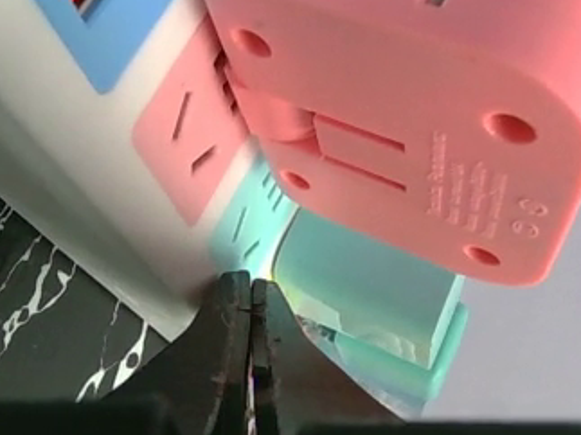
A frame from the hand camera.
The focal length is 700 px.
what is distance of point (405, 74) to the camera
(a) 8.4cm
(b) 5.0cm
(a)
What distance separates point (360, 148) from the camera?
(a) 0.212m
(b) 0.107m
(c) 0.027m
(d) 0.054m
(b)
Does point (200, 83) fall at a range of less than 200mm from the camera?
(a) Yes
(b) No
(a)
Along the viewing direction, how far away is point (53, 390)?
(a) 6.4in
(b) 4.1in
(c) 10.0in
(a)
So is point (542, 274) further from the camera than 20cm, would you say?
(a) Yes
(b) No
(b)
